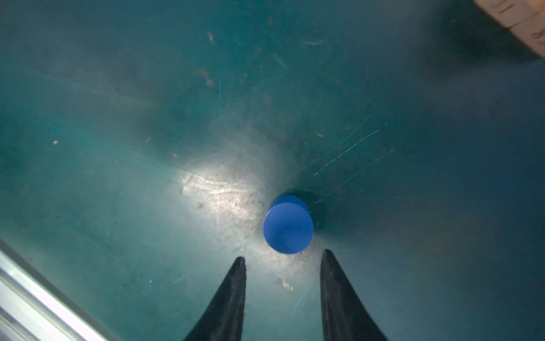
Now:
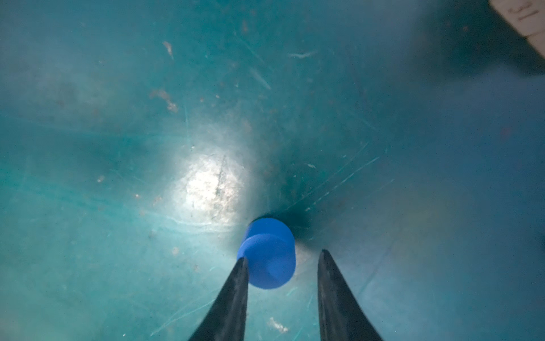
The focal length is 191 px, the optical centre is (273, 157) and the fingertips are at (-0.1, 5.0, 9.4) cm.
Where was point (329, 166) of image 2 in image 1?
[335, 136]
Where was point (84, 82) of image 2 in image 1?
[144, 62]
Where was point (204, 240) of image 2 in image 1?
[226, 198]
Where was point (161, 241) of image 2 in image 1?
[190, 196]
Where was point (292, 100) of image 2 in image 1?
[305, 79]
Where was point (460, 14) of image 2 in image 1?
[449, 11]
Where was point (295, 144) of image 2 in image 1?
[307, 116]
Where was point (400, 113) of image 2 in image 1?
[398, 92]
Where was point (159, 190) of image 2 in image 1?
[193, 152]
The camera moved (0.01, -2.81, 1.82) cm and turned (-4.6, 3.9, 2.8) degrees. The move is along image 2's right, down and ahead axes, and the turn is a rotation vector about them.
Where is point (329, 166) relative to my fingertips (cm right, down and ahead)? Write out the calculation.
In image 1: (335, 136)
Lens distortion: small
With the camera's turn undone = (335, 136) rotated by (4.6, -3.9, -2.8) degrees = (320, 118)
Disparity in y = 118 - 166 = -48 px
Pixels from centre = 118 - 157 = -39 px
Depth = (focal length · move down - pixels from centre · move ahead) / disparity = (191 · (-2.81) - (-39) · 1.82) / (-48) = (-536.71 - (-70.98)) / (-48) = -465.73 / (-48) = 9.7 cm
Right of the camera = (x - centre x) · depth / focal length = (329 - 273) · 9.7 / 191 = 2.8 cm
Down from the camera = (y - centre y) · depth / focal length = (166 - 157) · 9.7 / 191 = 0.5 cm
Offset = (right, down, depth) - fingertips = (2.8, 0.5, 9.7) - (-0.1, 5.0, 9.4) = (2.9, -4.5, 0.3) cm
Is that point where the fingertips would close? no
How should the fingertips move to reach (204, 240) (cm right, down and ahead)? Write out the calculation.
In image 1: (226, 198)
Lens distortion: small
With the camera's turn undone = (226, 198) rotated by (4.6, -3.9, -2.8) degrees = (214, 185)
Disparity in y = 185 - 240 = -55 px
Pixels from centre = 185 - 157 = 28 px
Depth = (focal length · move down - pixels from centre · move ahead) / disparity = (191 · (-2.81) - 28 · 1.82) / (-55) = (-536.71 - 50.96) / (-55) = -587.67 / (-55) = 10.7 cm
Right of the camera ≈ -3.9 cm
Down from the camera ≈ 4.4 cm
Offset = (right, down, depth) - fingertips = (-3.9, 4.4, 10.7) - (-0.1, 5.0, 9.4) = (-3.8, -0.6, 1.3) cm
Is that point where the fingertips would close? maybe
